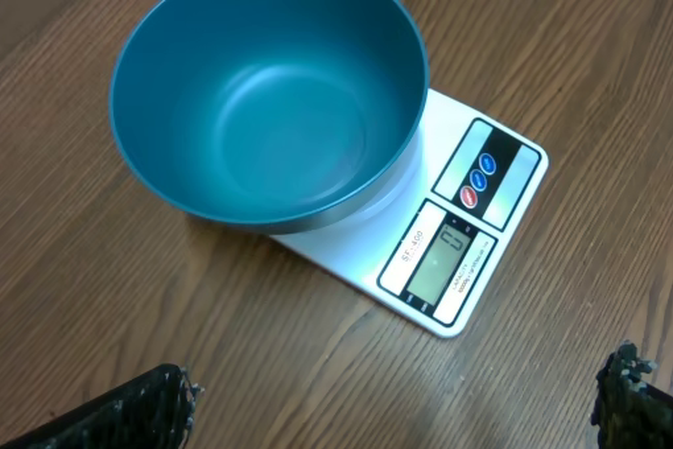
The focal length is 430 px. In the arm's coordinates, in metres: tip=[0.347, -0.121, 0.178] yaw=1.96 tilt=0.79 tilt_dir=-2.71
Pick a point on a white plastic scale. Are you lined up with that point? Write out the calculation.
White plastic scale: pixel (415, 250)
Going straight down, the gripper lands at: (405, 389)
Error right in the image: about 0.006 m
Error up in the image: about 0.085 m
Image right, in the arm's axes = (cos(yaw), sin(yaw)) = (cos(1.96), sin(1.96)) = (-0.379, 0.925)
Image up, in the arm's axes = (-sin(yaw), cos(yaw)) = (-0.925, -0.379)
Move = error right * image right + error up * image up = 0.006 * (-0.379, 0.925) + 0.085 * (-0.925, -0.379) = (-0.081, -0.027) m
New position = tip + move = (0.347, -0.121) + (-0.081, -0.027) = (0.266, -0.148) m
Length of the move = sqrt((-0.081)^2 + (-0.027)^2) = 0.085 m
Lined up (within 0.02 m)? 0.085 >= 0.02, so no
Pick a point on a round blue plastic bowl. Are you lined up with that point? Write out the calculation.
Round blue plastic bowl: pixel (271, 87)
Going straight down, the gripper lands at: (405, 389)
Error right in the image: about -0.093 m
Error up in the image: about 0.193 m
Image right, in the arm's axes = (cos(yaw), sin(yaw)) = (cos(1.96), sin(1.96)) = (-0.379, 0.925)
Image up, in the arm's axes = (-sin(yaw), cos(yaw)) = (-0.925, -0.379)
Move = error right * image right + error up * image up = -0.093 * (-0.379, 0.925) + 0.193 * (-0.925, -0.379) = (-0.143, -0.159) m
New position = tip + move = (0.347, -0.121) + (-0.143, -0.159) = (0.204, -0.280) m
Length of the move = sqrt((-0.143)^2 + (-0.159)^2) = 0.214 m
Lined up (within 0.02 m)? 0.214 >= 0.02, so no
